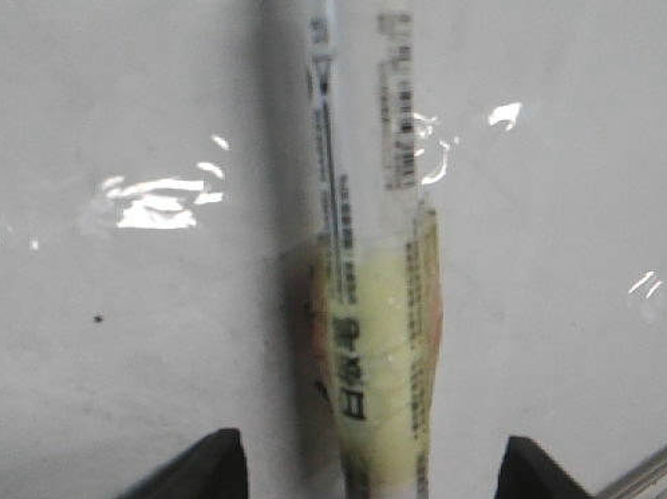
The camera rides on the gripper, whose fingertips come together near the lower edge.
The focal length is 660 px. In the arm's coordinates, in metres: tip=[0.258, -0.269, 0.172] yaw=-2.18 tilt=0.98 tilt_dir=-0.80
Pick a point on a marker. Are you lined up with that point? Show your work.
Marker: at (378, 335)
Going straight down, the gripper lands at: (369, 482)
Error right in the picture ≈ -0.007 m
Error up in the picture ≈ 0.013 m
Picture right, in the arm's axes = (cos(yaw), sin(yaw)) = (cos(-2.18), sin(-2.18)) = (-0.572, -0.820)
Picture up, in the arm's axes = (-sin(yaw), cos(yaw)) = (0.820, -0.572)
Move = error right × picture right + error up × picture up = -0.007 × (-0.572, -0.820) + 0.013 × (0.820, -0.572) = (0.015, -0.002) m
New position = tip + move = (0.258, -0.269) + (0.015, -0.002) = (0.273, -0.271) m
Length of the move = √(0.015² + (-0.002)²) = 0.015 m
Lined up (within 0.02 m)? 0.015 < 0.02, so yes
